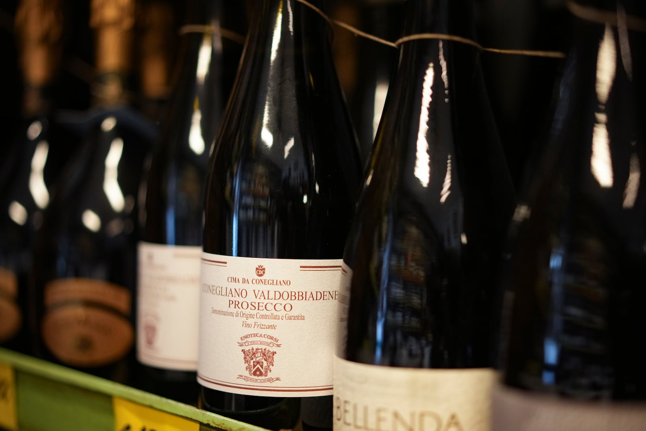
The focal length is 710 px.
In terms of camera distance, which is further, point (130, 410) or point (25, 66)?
point (25, 66)

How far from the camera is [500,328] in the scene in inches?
16.6

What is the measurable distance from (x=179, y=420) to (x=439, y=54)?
315 millimetres

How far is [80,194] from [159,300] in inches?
9.7

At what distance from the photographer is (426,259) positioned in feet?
1.51

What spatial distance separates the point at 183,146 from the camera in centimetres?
76

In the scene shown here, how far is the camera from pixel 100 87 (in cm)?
88

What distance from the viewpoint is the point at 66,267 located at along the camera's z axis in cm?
81

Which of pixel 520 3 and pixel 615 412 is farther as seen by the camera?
pixel 520 3

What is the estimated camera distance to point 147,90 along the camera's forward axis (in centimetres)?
94

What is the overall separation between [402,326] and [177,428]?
18 centimetres

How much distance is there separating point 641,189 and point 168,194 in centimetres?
49

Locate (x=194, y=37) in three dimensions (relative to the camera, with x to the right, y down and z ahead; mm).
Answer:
(-140, -193, 773)

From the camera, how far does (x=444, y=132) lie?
49cm

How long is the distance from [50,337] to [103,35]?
1.16 feet

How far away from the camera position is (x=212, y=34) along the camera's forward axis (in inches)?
29.8

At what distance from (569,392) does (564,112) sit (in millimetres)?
166

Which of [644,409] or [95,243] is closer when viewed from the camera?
[644,409]

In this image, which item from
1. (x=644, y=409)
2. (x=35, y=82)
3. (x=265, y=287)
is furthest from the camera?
(x=35, y=82)

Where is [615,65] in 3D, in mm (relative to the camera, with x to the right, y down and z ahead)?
(168, -86, 408)

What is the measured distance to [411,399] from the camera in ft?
1.38

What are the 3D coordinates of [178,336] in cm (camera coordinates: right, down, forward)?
(-13, 11, 66)

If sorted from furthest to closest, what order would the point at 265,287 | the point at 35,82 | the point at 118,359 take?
1. the point at 35,82
2. the point at 118,359
3. the point at 265,287
